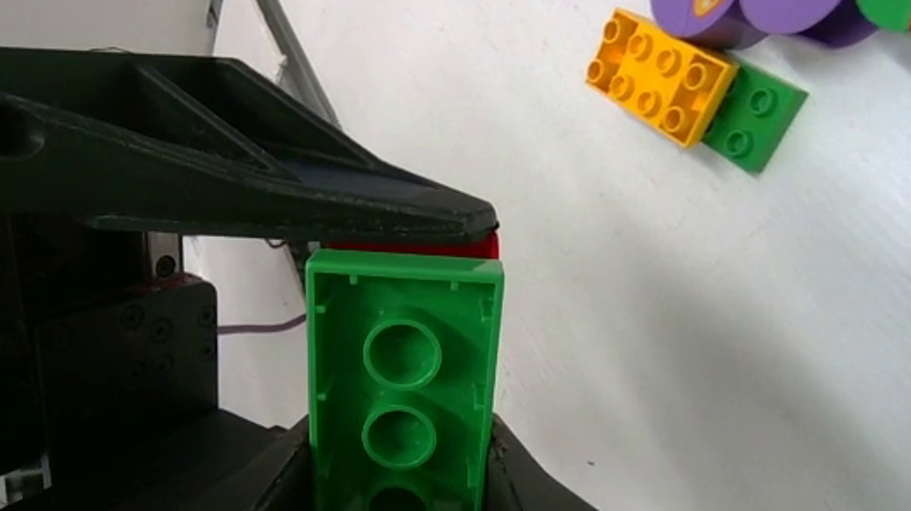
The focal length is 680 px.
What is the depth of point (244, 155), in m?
0.127
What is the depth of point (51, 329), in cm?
14.5
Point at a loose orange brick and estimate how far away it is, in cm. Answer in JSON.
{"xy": [659, 73], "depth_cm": 25.7}
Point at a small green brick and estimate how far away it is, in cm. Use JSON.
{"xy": [751, 117], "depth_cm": 25.0}
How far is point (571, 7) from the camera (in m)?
0.333
